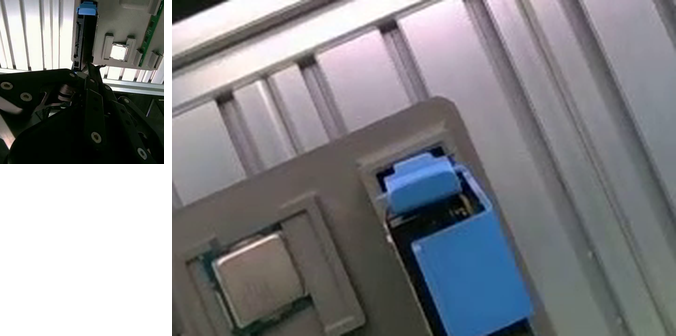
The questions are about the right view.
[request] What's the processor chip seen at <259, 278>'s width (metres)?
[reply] approx. 0.031 m
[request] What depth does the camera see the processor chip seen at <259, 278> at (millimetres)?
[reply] approx. 309 mm
